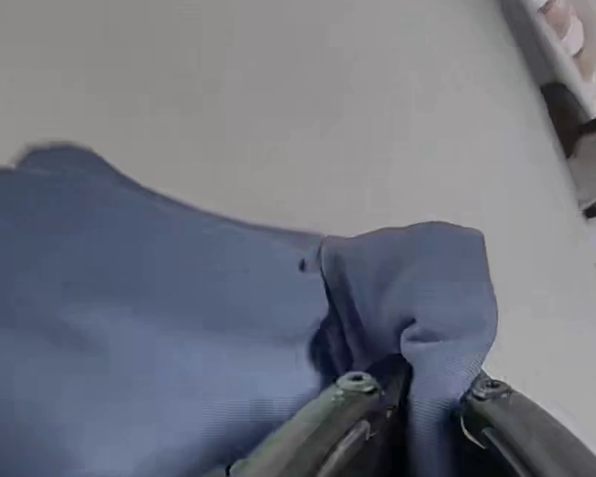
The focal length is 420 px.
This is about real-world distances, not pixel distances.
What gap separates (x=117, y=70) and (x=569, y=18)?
10.688ft

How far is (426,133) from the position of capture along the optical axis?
376 millimetres

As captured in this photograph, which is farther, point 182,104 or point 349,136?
point 349,136

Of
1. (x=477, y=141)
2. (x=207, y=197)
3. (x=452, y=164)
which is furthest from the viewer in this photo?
(x=477, y=141)

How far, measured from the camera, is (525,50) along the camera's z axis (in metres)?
1.815

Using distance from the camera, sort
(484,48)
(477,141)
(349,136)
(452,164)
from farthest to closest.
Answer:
(484,48) → (477,141) → (452,164) → (349,136)

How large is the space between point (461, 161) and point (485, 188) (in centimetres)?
4.9

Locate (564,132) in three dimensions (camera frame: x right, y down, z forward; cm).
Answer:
(114.8, -46.1, 152.1)

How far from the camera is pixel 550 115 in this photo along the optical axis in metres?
1.593

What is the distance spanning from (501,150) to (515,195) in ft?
0.232

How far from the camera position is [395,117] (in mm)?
348

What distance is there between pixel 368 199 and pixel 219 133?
0.113 m

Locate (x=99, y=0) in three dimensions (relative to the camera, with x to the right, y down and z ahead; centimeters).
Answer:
(-11.8, -11.9, 19.2)

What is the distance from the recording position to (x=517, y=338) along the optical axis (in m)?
0.353

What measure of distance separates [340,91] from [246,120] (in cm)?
10.3

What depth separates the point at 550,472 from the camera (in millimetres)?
56

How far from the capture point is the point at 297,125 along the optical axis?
10.33 inches

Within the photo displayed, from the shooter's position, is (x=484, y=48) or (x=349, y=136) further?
(x=484, y=48)

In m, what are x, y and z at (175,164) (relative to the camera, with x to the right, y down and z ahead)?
(-0.060, -0.033, 0.197)

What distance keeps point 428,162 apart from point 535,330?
8.47 inches

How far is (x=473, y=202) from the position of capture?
0.388 meters

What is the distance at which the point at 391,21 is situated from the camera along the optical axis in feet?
1.363

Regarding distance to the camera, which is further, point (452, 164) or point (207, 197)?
point (452, 164)
